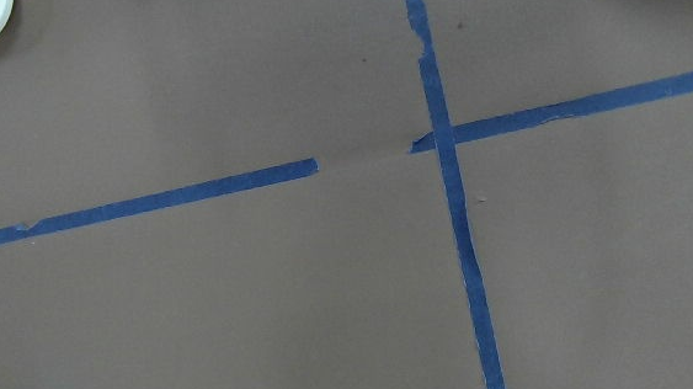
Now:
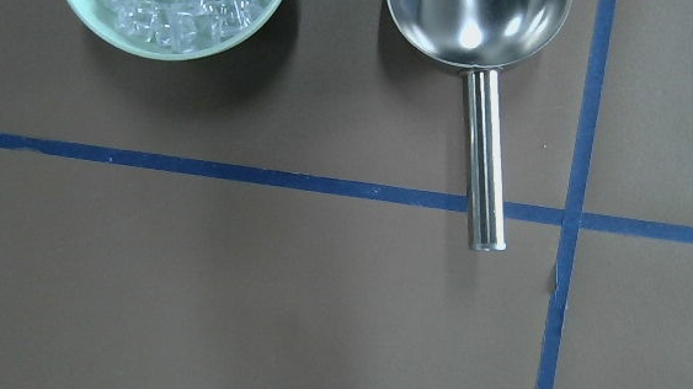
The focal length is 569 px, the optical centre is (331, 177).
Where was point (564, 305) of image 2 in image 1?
out of view
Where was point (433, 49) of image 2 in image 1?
out of view
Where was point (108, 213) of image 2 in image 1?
[690, 158]
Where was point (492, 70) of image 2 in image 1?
out of view
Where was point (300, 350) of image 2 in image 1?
out of view
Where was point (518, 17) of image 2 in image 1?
out of view
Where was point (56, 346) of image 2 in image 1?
[677, 348]
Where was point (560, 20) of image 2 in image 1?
out of view
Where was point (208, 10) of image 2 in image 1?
out of view
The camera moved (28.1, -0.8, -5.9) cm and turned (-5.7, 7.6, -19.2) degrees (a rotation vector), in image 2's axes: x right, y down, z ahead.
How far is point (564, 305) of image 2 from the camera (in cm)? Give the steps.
In image 1: out of view, so can't triangulate
Depth by eye ≈ 34.3 cm
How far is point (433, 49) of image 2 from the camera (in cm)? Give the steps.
In image 1: out of view, so can't triangulate
Depth by eye ≈ 30.9 cm
